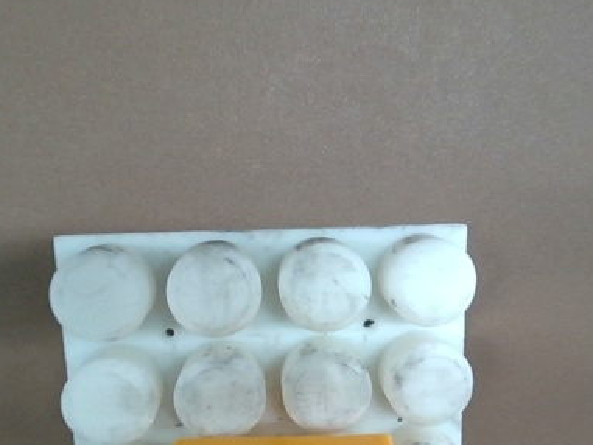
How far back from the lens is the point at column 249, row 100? 19.1 centimeters
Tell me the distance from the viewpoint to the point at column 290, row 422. 19.1 centimeters
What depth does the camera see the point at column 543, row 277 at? 20.3 centimeters
